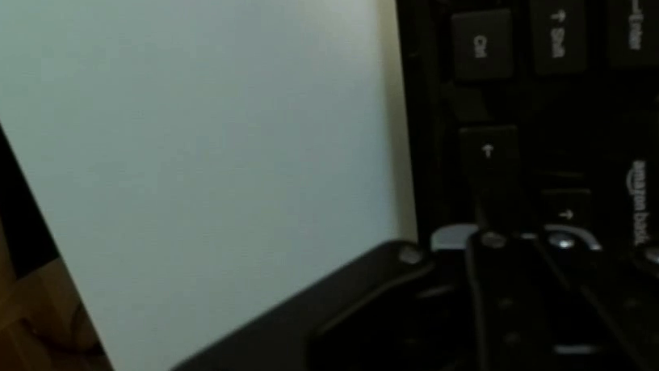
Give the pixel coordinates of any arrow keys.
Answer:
489,150
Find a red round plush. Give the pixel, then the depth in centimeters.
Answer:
Red round plush not found.
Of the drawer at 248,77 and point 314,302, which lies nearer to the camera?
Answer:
Not in view.
